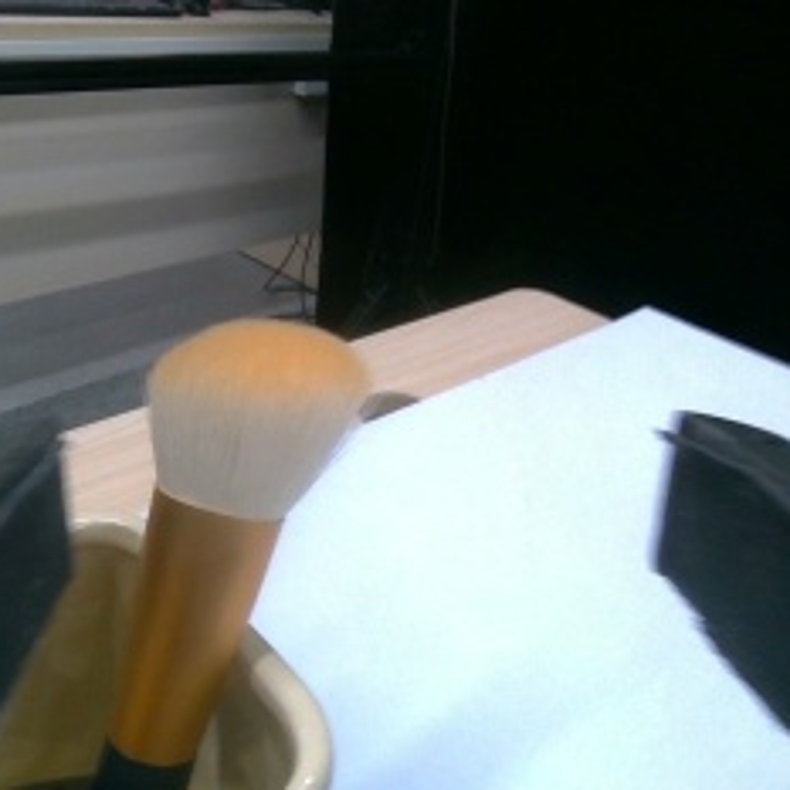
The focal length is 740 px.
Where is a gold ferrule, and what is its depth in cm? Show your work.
Position in the image: (205, 550)
Edge pixels: (132, 622), (234, 648)
Size in pixels = √((234 - 132)² + (648 - 622)²) = 105 px
True size ≈ 1.8 cm
Depth = focal length · true size / size in pixels = 740 · 1.8 / 105 = 12.7 cm
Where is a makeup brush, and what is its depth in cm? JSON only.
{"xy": [259, 384], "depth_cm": 11.2}
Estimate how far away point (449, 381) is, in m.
0.473
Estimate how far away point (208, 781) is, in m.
0.141
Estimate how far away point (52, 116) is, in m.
1.295
